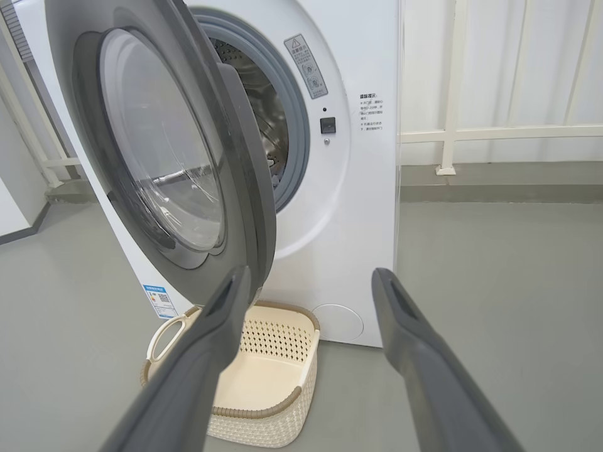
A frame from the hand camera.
Q: What's the range from the camera to the spot at column 423, row 286 in m?
A: ~0.752 meters
Q: Tell me the distance from the viewpoint to the spot at column 360, row 190. Report lengths in m.
A: ~0.446 meters
Q: What depth does the camera see the spot at column 581, row 114 at in m?
A: ~0.997 meters
Q: Work out how far the spot at column 522, row 275 is from the camera's viewpoint. Report lengths in m.
A: ~0.746 meters
